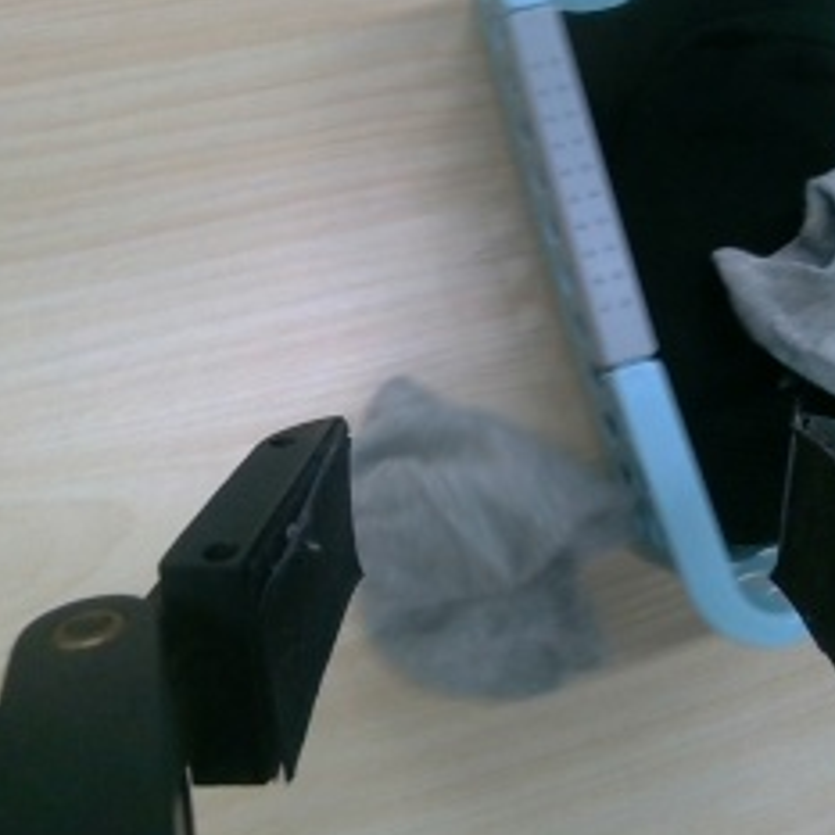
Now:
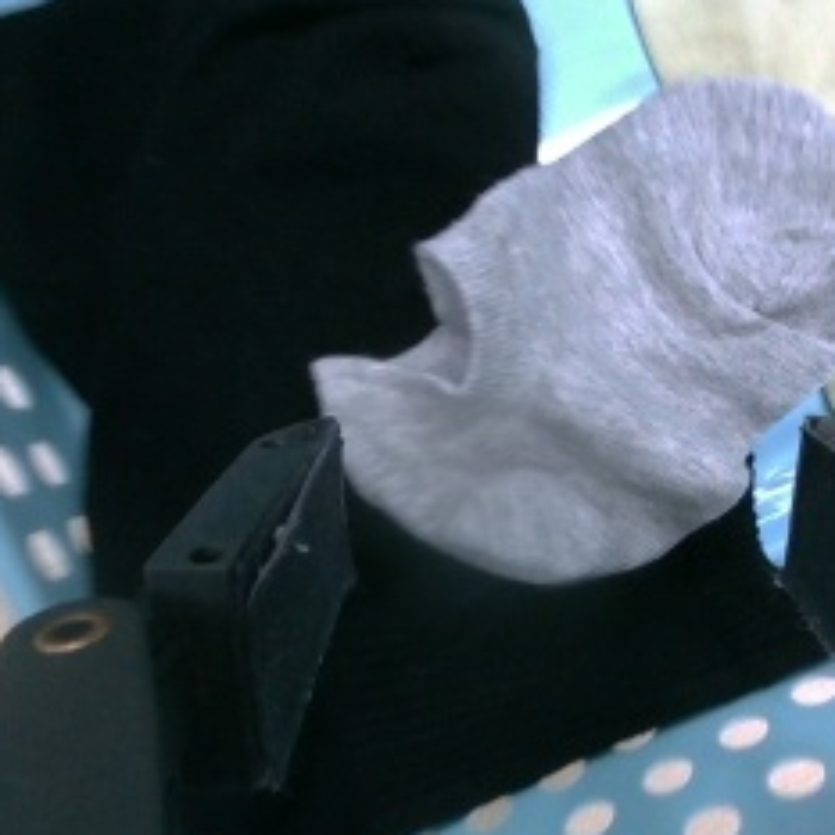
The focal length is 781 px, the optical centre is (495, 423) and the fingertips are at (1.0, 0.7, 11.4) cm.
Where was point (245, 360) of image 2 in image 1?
[673, 243]
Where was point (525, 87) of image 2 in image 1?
out of view
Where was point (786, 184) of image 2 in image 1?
out of view
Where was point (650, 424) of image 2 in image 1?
out of view
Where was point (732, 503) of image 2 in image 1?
out of view
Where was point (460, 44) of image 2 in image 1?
[834, 70]
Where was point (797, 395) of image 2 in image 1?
out of view
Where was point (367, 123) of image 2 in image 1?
[770, 108]
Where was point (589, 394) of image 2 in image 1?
out of view
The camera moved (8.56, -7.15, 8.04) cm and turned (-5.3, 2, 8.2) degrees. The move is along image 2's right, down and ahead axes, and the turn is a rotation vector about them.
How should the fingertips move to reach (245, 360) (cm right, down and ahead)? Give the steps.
In image 1: (673, 243)
Lens distortion: small
With the camera's turn undone = (673, 243) rotated by (5.3, -2, -8.2) degrees = (616, 144)
Shift in x = 616 − 245 = 371 px
Pixels from centre = 616 − 495 = 121 px
Depth = (focal length × move right − pixels from centre × move ahead) ÷ shift = (781 × 8.56 − 121 × 8.04) ÷ 371 = (6685.36 − 972.84) ÷ 371 = 5712.52 ÷ 371 = 15.4 cm
Right of the camera = (x − centre x) × depth ÷ focal length = (245 − 495) × 15.4 ÷ 781 = -4.9 cm
Down from the camera = (y − centre y) × depth ÷ focal length = (360 − 423) × 15.4 ÷ 781 = -1.2 cm
From the fingertips = (right, down, depth) − fingertips = (-4.9, -1.2, 15.4) − (1.0, 0.7, 11.4) = (-5.9, -1.9, 4.0) cm
Between the fingers? no
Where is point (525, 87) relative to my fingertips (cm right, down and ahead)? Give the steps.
In image 1: out of view, so can't triangulate
Estimated depth ≈ 16.2 cm
Right of the camera = (x − centre x) × depth ÷ focal length = (525 − 495) × 16.2 ÷ 781 = 0.6 cm
Down from the camera = (y − centre y) × depth ÷ focal length = (87 − 423) × 16.2 ÷ 781 = -7.0 cm
From the fingertips = (right, down, depth) − fingertips = (0.6, -7.0, 16.2) − (1.0, 0.7, 11.4) = (-0.4, -7.7, 4.8) cm
Between the fingers? no
